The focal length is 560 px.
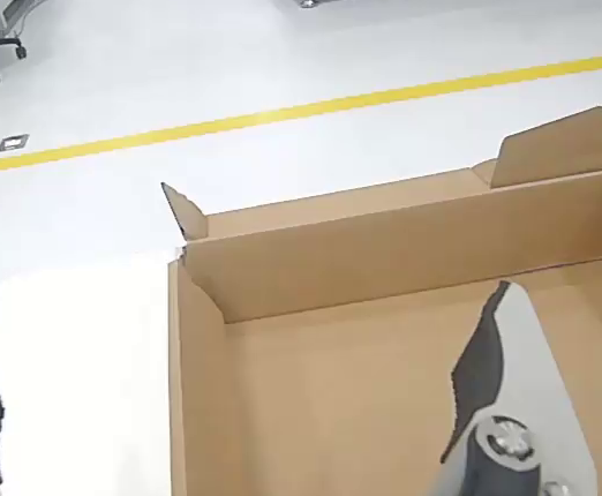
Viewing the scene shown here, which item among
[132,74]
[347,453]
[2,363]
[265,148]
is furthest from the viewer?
[132,74]

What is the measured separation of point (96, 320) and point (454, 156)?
163.4 cm

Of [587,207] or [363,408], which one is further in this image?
[587,207]

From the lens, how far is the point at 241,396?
0.356 metres

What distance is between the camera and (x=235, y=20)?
9.841 feet

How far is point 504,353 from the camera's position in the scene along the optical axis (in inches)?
4.15

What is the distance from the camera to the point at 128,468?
1.086 feet

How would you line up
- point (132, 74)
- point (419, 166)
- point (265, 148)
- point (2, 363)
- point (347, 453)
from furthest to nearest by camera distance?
point (132, 74)
point (265, 148)
point (419, 166)
point (2, 363)
point (347, 453)

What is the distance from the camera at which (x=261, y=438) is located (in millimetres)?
332

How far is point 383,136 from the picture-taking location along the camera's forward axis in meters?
2.006

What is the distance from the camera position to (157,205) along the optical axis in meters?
1.793

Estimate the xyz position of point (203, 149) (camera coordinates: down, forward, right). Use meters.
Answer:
(-0.367, 2.034, -0.359)

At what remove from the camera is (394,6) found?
9.433 feet

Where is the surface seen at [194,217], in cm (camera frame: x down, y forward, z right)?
(-2.4, 42.5, -8.2)

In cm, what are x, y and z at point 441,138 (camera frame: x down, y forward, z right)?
(-36.6, 196.2, 46.6)

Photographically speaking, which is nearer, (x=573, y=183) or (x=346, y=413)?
(x=346, y=413)

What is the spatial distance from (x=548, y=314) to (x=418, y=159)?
1.535 metres

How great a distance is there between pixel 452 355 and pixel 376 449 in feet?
0.285

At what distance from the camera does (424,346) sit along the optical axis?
382 millimetres

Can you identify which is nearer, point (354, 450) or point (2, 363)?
point (354, 450)

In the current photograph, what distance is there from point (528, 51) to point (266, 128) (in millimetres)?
1136

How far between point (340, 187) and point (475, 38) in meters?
1.190

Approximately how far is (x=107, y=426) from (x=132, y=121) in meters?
2.088
